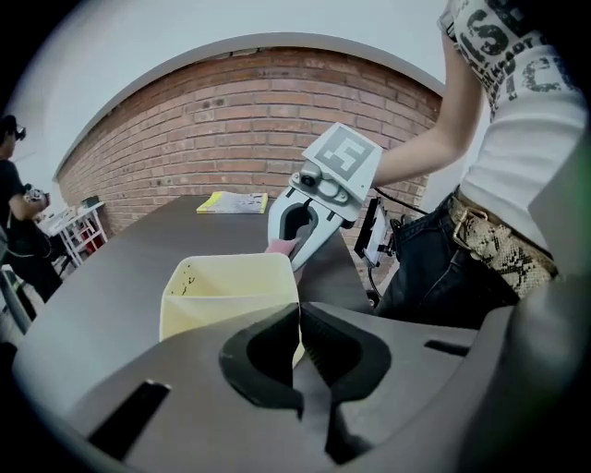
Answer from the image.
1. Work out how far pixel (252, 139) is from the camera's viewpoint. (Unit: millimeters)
Approximately 530 millimeters.
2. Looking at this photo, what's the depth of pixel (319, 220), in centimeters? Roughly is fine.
Approximately 17 centimeters.
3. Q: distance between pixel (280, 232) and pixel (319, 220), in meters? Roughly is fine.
Approximately 0.05 meters.
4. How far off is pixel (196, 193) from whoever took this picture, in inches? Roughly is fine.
Approximately 26 inches.
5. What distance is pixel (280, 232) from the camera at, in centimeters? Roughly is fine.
Approximately 18 centimeters.
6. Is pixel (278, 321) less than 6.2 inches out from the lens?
Yes.
